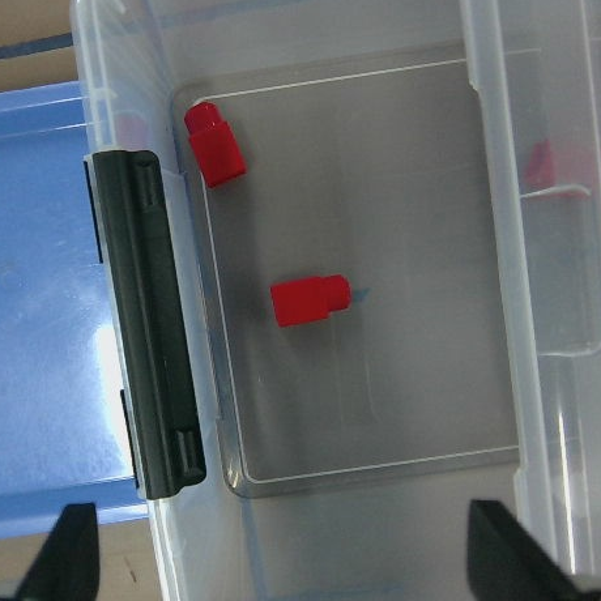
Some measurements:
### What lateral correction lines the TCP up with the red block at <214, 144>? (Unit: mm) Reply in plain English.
Relative to the jaws, the side-to-side position of the red block at <214, 144> is 30 mm to the left.

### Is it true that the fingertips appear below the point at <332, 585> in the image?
No.

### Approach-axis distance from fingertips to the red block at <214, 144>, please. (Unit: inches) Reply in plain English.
Ignoring sideways offset, the red block at <214, 144> is ahead of the fingertips along the gripper's pointing direction by 11.3 in.

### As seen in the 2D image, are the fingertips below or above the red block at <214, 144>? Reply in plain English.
In the 2D image, the fingertips are below the red block at <214, 144>.

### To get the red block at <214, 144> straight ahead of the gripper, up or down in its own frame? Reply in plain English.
To aim directly at the red block at <214, 144>, the end effector must shift, in its own frame, up.

